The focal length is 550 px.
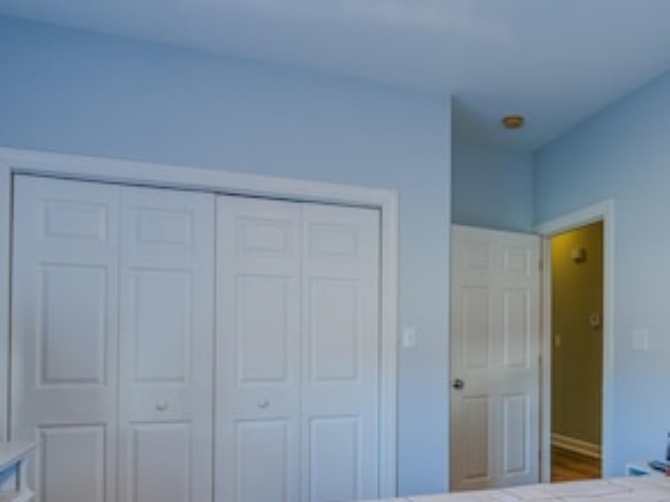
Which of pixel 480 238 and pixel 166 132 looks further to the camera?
pixel 480 238

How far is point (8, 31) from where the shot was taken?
2993 millimetres

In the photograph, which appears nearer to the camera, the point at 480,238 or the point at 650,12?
the point at 650,12

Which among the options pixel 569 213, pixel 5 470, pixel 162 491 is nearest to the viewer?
pixel 5 470

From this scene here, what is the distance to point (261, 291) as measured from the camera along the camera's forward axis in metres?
3.04

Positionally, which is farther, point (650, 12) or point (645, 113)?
point (645, 113)

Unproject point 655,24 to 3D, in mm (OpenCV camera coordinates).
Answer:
(1467, -1020, 2475)

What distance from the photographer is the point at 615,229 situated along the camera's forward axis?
3116mm

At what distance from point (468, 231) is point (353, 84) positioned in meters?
1.20

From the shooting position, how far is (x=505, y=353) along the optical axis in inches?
145

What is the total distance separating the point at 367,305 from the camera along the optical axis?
3.11 meters

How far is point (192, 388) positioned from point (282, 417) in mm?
470

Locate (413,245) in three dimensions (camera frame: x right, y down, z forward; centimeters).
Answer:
(47, -2, 317)

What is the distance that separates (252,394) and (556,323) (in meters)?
4.01

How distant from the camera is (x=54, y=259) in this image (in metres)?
2.88

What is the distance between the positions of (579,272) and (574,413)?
4.90ft

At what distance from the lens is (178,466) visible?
2.82 meters

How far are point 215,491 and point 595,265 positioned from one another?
419 cm

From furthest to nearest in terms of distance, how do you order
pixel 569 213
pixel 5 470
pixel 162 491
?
pixel 569 213
pixel 162 491
pixel 5 470

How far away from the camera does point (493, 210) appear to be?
3994 millimetres

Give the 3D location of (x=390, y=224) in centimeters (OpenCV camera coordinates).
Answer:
(34, -13, 316)

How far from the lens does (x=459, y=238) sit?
3705 millimetres

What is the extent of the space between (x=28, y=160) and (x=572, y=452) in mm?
5018
